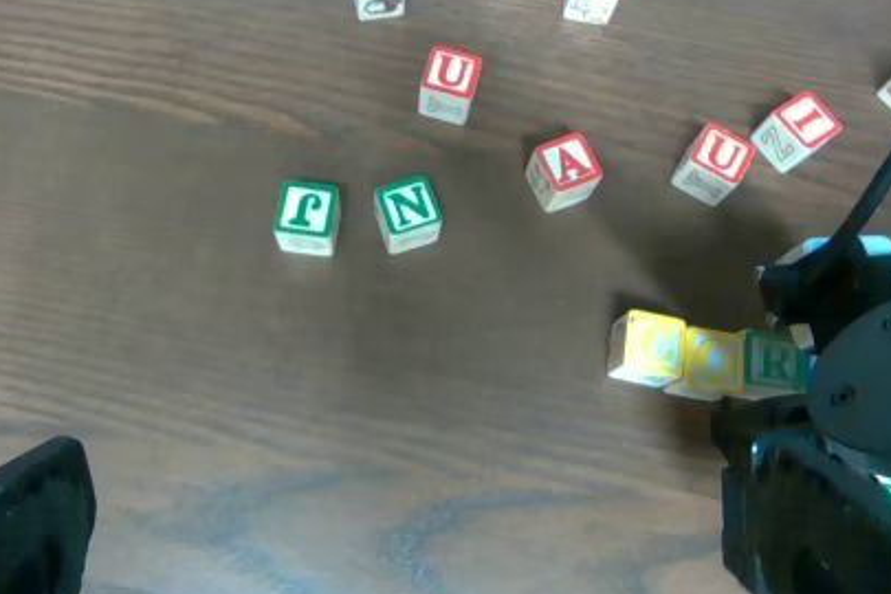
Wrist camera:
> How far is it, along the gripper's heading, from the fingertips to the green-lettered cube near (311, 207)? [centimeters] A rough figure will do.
27 centimeters.
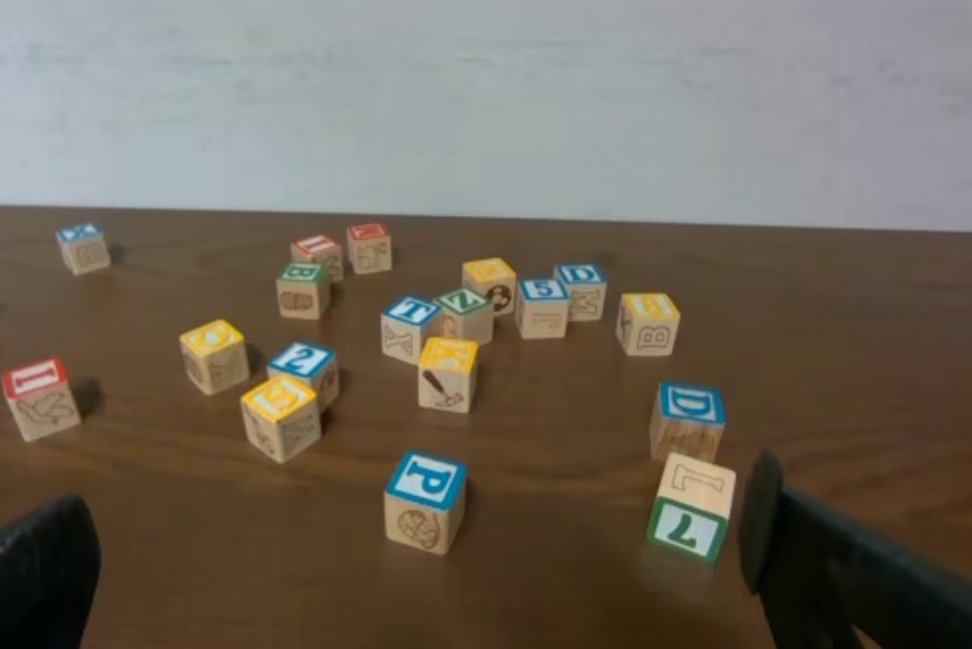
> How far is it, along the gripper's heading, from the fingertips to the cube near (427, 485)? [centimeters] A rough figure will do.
16 centimeters.
